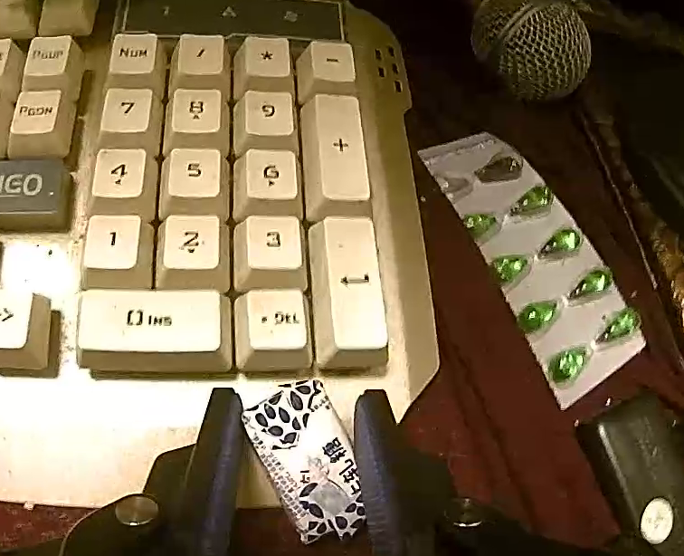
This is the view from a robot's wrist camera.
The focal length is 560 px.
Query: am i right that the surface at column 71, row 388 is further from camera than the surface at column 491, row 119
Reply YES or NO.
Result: NO
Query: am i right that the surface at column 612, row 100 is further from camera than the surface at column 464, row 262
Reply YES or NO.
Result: YES
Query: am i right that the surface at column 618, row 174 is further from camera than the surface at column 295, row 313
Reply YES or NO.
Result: YES
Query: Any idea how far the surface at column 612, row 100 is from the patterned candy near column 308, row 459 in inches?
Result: 7.6 in
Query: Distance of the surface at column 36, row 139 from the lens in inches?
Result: The surface at column 36, row 139 sits about 4.9 in away.
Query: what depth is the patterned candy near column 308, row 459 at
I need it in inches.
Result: Estimated at 4.6 in.
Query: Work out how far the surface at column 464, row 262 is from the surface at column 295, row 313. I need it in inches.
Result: approx 2.4 in
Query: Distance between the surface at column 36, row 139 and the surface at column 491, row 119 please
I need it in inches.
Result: Estimated: 6.3 in.
